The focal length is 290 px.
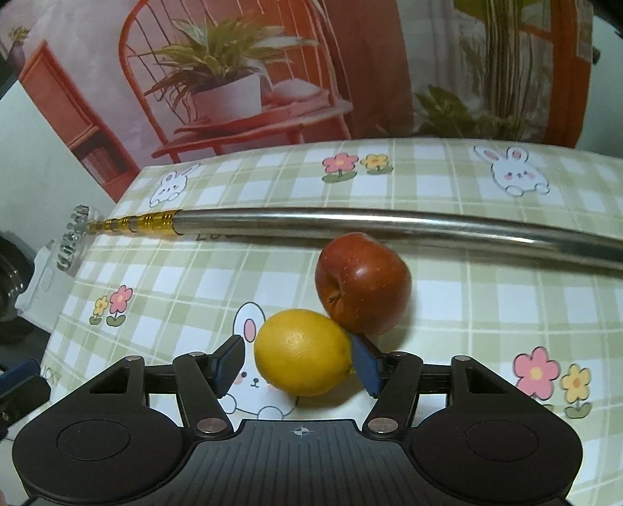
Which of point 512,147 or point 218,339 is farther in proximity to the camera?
point 512,147

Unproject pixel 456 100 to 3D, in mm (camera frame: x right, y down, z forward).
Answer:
(278, -305, 395)

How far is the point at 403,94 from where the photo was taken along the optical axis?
418 millimetres

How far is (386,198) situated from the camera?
0.265 meters

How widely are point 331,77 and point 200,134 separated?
300 mm

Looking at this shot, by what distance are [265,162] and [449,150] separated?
228 mm

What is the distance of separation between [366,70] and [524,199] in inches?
13.34

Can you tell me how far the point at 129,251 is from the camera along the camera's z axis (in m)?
0.344

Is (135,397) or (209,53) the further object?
(209,53)

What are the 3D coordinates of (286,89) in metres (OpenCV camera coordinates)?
(-0.025, -0.327, 0.448)

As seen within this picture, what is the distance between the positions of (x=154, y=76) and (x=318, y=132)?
350 mm

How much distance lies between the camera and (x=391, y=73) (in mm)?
389

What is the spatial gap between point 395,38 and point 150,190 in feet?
1.533

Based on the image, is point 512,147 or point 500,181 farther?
point 512,147

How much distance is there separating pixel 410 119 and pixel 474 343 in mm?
447

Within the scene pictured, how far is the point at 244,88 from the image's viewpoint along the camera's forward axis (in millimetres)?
450

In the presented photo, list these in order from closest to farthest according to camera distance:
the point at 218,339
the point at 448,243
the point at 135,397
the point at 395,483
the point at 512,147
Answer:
the point at 395,483, the point at 135,397, the point at 448,243, the point at 218,339, the point at 512,147

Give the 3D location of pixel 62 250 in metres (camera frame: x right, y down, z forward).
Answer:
(-0.504, -0.048, 0.464)

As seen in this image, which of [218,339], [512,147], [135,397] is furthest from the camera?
[512,147]

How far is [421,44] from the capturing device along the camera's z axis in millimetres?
327

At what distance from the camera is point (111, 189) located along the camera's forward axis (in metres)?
0.694

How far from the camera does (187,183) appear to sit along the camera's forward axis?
390 mm

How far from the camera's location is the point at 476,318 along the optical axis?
0.182 metres
